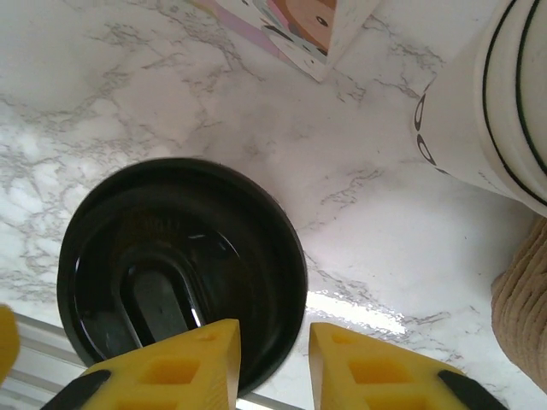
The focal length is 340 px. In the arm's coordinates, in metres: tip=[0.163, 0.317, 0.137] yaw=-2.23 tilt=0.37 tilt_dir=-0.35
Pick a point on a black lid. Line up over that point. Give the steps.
Black lid: pixel (179, 265)
Going straight down, the gripper lands at: (279, 319)
Gap right in the picture ≈ -0.029 m
Gap up in the picture ≈ 0.018 m
Picture right, in the arm's axes = (cos(yaw), sin(yaw)) = (cos(-2.23), sin(-2.23)) = (-0.612, -0.790)
Picture up, in the arm's axes = (-sin(yaw), cos(yaw)) = (0.790, -0.612)
Move = gap right * picture right + gap up * picture up = -0.029 * (-0.612, -0.790) + 0.018 * (0.790, -0.612) = (0.032, 0.012) m
New position = tip + move = (0.163, 0.317) + (0.032, 0.012) = (0.195, 0.329) m
Length of the move = sqrt(0.032^2 + 0.012^2) = 0.034 m
Lined up before the move (within 0.02 m)? 0.034 >= 0.02, so no
